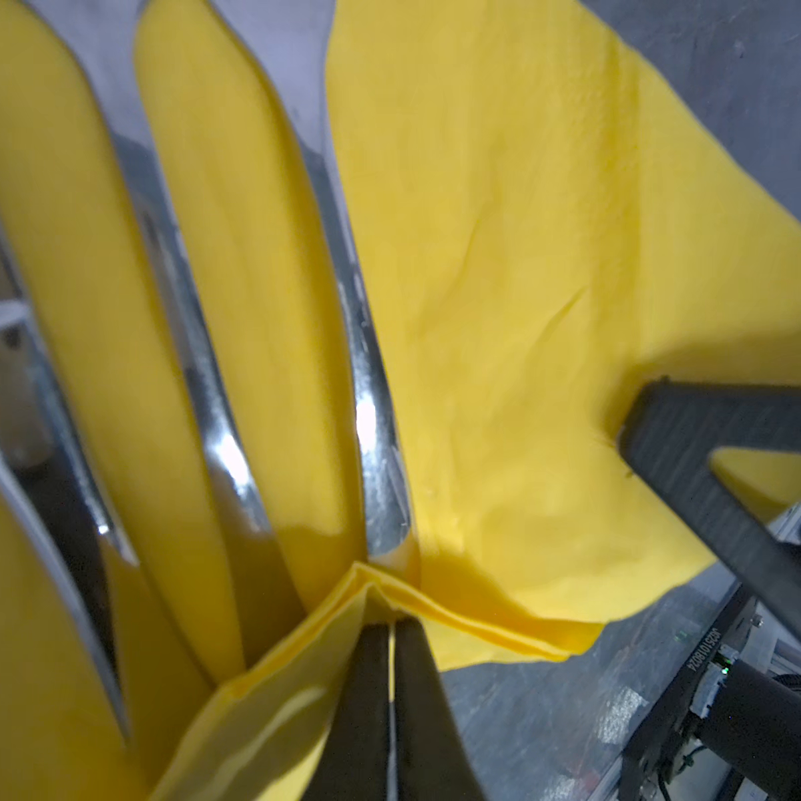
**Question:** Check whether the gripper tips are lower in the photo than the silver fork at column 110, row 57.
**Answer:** yes

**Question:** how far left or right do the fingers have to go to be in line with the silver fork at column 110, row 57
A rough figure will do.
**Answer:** left: 0.03 m

